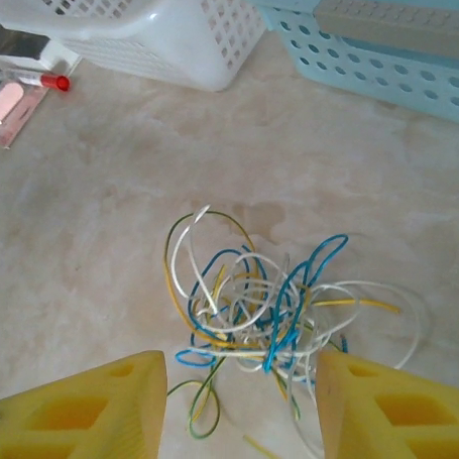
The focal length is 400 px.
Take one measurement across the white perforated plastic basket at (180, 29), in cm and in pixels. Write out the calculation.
True size ≈ 17.3 cm
Edge pixels: (31, 32), (262, 32)
Apparent size = 262 - 31 = 231 px
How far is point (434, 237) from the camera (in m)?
0.200
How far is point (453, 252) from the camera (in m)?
0.193
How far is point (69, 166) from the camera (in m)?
0.380
